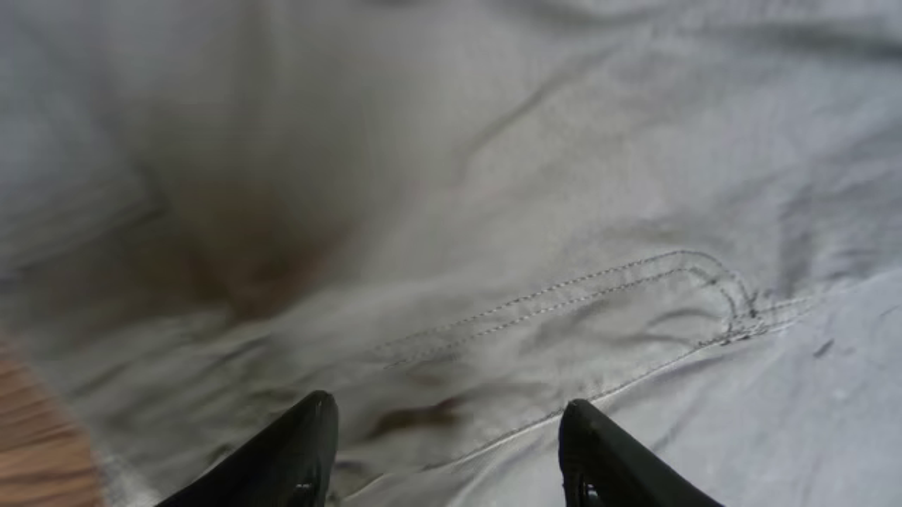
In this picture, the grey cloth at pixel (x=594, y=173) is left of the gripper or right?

My answer: right.

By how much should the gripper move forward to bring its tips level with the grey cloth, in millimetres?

Approximately 88mm.

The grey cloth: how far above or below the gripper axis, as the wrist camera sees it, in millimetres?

About 26mm up.

